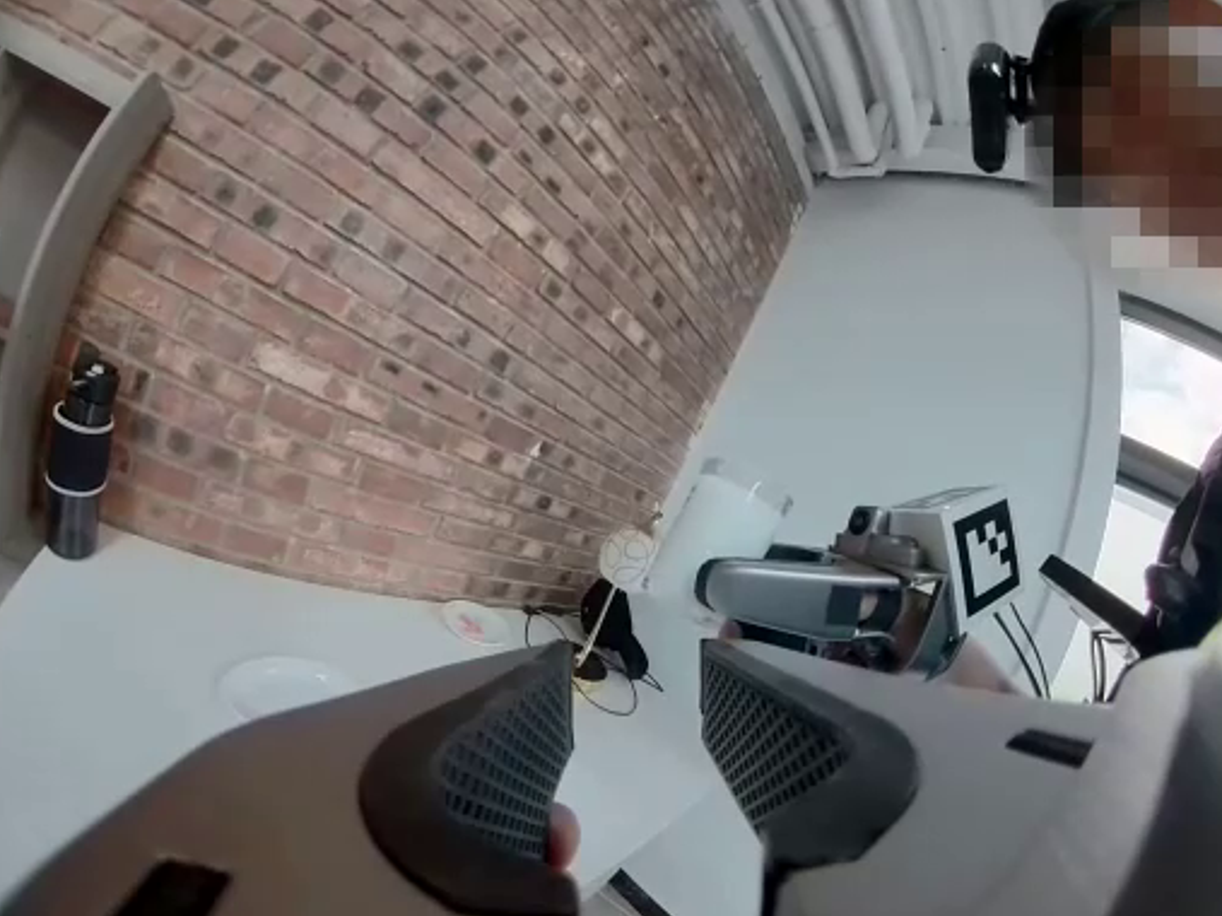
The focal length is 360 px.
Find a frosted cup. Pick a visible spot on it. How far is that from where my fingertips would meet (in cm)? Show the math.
Where the fingertips would meet: pixel (658, 636), depth ≈ 11.0 cm
Frosted cup: pixel (731, 514), depth ≈ 18.0 cm
Forward = object depth - fingertip depth = 18.0 - 11.0 = 7.0 cm
Right of the fingertips ≈ 4.2 cm
Down from the fingertips ≈ -3.0 cm
Total distance = sqrt(forward^2 + right^2 + down^2) = sqrt(7.0^2 + 4.2^2 + (-3.0)^2) = 8.7 cm
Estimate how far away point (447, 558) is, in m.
0.708
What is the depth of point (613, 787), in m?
0.475
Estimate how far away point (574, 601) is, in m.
1.044
